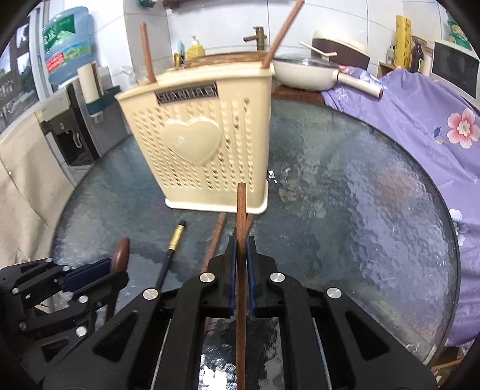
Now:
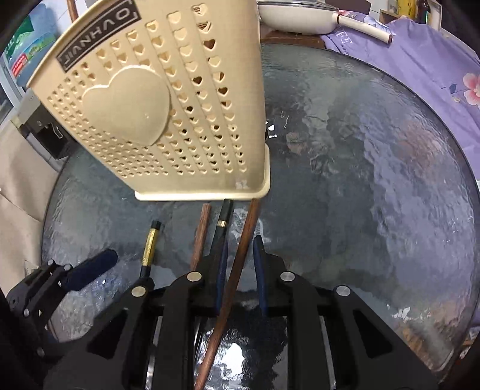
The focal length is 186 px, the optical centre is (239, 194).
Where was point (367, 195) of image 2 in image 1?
[349, 220]
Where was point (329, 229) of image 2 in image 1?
[322, 242]
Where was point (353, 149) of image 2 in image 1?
[339, 189]
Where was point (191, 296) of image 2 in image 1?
on the gripper
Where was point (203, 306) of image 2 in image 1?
on the gripper
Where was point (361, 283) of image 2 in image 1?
[347, 278]
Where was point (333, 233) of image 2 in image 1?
[324, 245]
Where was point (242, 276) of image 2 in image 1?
hidden
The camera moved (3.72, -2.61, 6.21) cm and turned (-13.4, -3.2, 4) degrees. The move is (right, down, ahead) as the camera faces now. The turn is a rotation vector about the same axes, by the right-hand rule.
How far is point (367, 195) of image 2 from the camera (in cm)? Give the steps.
Match in image 1: (349, 220)
Lens distortion: too large to triangulate
Depth by eye: about 14.6 cm
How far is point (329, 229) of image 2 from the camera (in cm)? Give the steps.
Match in image 1: (322, 242)
Lens distortion: too large to triangulate
Depth by eye: about 13.9 cm
